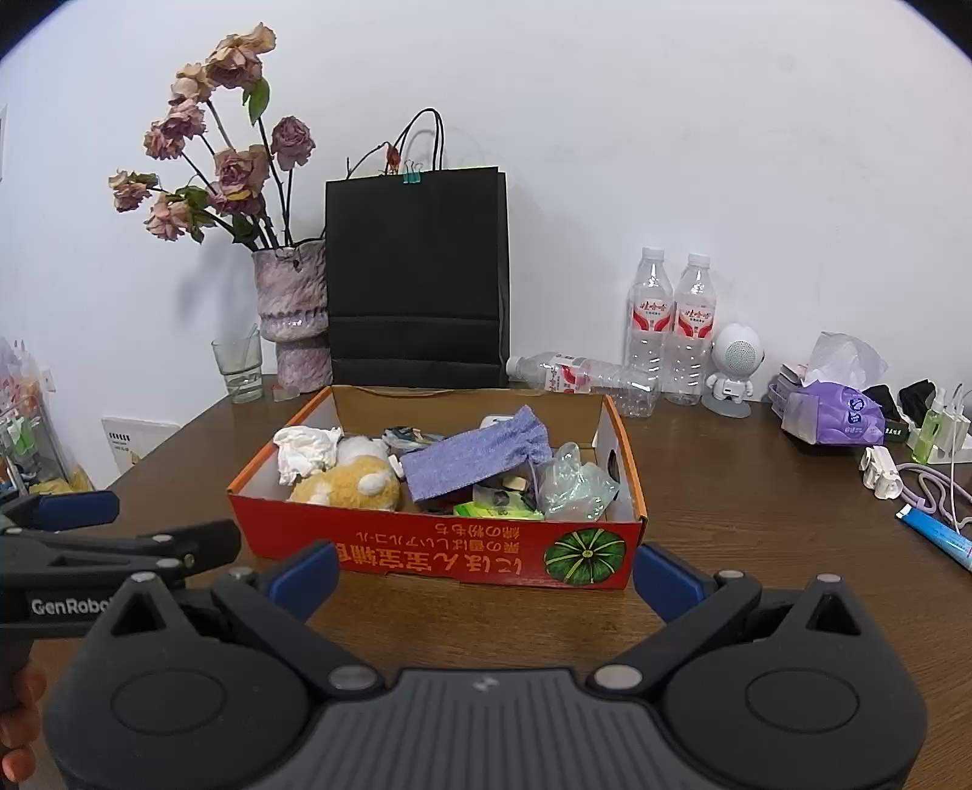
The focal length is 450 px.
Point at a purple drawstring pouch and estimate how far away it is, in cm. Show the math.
Pixel: (469, 463)
Edge pixels: (404, 477), (547, 431)
Size in the image = √((547 − 404)² + (477 − 431)²) = 150 px
True size ≈ 13.9 cm
Depth = focal length × true size ÷ size in the image = 450 × 13.9 ÷ 150 = 41.7 cm
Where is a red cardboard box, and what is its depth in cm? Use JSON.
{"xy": [426, 557], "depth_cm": 33.1}
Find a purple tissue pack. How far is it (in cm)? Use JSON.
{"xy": [836, 414], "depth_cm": 46.0}
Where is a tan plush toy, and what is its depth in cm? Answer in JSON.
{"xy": [351, 484], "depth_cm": 37.6}
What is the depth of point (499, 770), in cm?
3.9
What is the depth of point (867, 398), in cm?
47.4
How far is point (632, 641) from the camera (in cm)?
28.9
